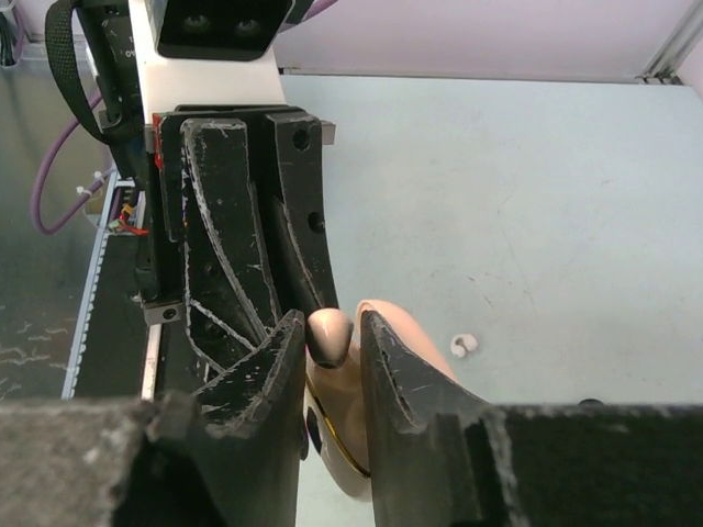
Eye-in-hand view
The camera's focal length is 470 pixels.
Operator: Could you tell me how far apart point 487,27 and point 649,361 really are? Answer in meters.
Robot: 0.538 m
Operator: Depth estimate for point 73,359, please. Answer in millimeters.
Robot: 430 mm
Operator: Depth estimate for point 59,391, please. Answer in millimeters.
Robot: 413 mm
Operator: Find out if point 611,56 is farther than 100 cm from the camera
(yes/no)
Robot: no
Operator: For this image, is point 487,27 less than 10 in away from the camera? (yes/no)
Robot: no
